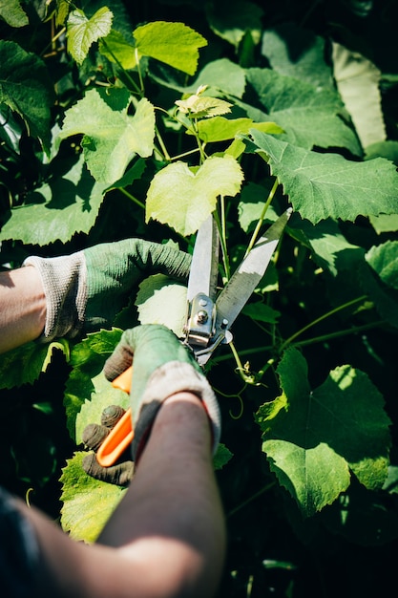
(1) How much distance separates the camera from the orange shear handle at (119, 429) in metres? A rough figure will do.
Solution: ~0.70 m
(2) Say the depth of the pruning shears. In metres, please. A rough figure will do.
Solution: ~0.76 m
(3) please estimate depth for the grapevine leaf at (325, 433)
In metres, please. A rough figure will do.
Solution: ~0.86 m
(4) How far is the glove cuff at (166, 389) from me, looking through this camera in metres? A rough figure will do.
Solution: ~0.67 m
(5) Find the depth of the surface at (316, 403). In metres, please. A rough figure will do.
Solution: ~0.88 m
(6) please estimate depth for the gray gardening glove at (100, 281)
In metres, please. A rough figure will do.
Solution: ~0.84 m
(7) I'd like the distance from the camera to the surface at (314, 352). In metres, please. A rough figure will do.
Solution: ~1.02 m
